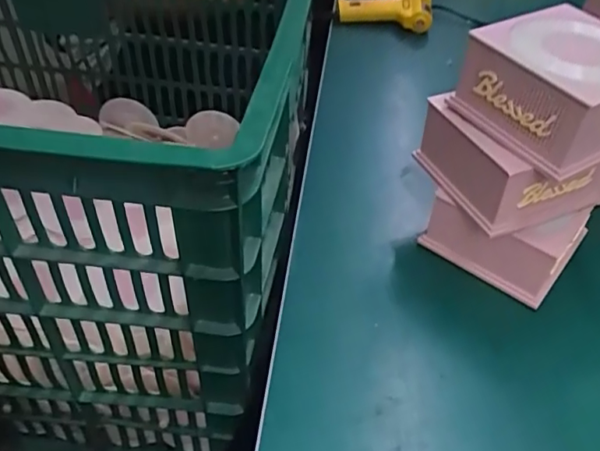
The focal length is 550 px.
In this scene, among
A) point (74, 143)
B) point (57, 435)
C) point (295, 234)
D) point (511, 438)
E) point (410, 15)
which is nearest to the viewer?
point (74, 143)

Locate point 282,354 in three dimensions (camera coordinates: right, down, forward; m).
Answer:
(-0.012, 0.091, 0.384)

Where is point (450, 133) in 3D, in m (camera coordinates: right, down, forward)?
(0.115, -0.070, 0.415)

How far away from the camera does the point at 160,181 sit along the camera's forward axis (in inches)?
11.88

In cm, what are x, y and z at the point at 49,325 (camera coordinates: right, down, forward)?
(-18.9, 7.6, 42.4)

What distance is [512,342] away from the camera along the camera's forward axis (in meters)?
0.40

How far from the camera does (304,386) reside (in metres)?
0.37

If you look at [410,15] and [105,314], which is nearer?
[105,314]

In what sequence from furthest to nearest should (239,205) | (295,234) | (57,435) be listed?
(57,435) → (295,234) → (239,205)

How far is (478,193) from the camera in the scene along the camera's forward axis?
0.39 meters

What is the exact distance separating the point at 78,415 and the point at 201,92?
43.2cm

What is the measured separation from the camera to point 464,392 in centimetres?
37.8

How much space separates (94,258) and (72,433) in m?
0.30

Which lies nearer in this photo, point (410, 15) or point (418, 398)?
point (418, 398)

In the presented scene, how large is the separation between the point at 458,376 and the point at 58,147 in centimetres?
29.6

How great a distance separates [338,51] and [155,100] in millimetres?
267

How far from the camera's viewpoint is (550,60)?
1.129 feet

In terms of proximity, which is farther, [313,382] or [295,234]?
[295,234]

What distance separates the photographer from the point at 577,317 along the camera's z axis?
1.337 feet

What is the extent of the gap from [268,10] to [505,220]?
417mm

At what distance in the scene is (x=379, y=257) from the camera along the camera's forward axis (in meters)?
0.46

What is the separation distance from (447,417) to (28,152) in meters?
0.30

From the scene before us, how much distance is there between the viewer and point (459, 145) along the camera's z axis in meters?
0.41
